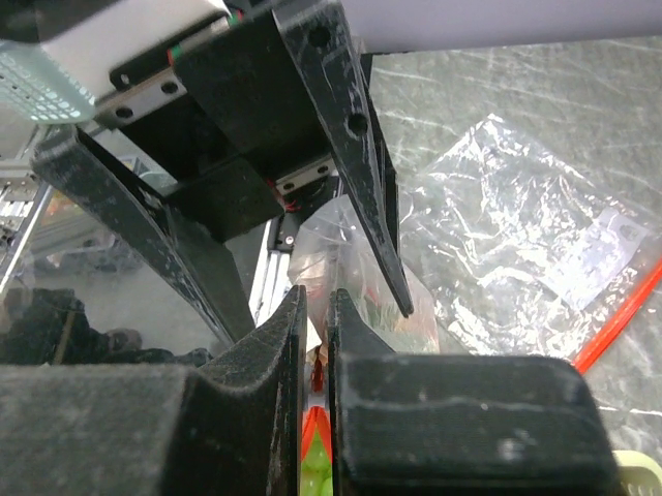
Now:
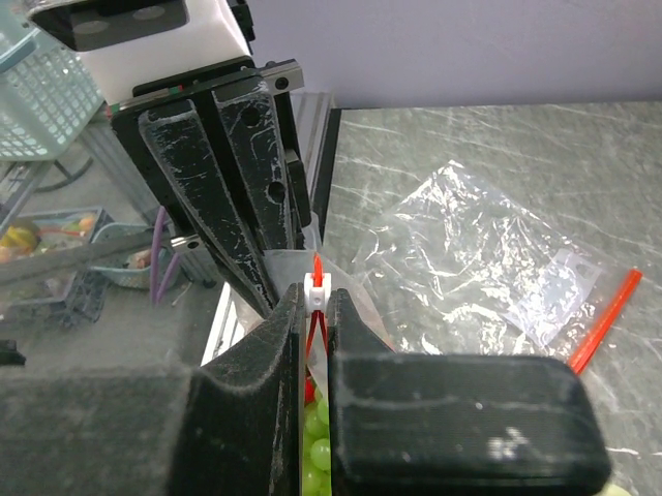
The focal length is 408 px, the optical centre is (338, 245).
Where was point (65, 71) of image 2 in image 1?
hidden
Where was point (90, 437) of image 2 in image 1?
on the gripper
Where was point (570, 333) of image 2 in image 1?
[608, 298]
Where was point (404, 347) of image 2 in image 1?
[438, 310]
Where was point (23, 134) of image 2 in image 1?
[56, 98]
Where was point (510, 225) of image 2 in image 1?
[551, 184]
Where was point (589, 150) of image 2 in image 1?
[646, 94]
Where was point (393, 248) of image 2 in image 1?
[428, 210]
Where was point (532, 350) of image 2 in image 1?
[566, 316]
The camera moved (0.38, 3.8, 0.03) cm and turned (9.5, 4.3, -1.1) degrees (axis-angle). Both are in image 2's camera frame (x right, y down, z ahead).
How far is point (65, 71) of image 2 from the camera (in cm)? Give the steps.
In image 1: hidden, so can't triangulate
Depth ≈ 67.9 cm
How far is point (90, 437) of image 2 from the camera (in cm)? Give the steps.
In image 1: it moves with the camera, so can't triangulate
Depth ≈ 3.0 cm
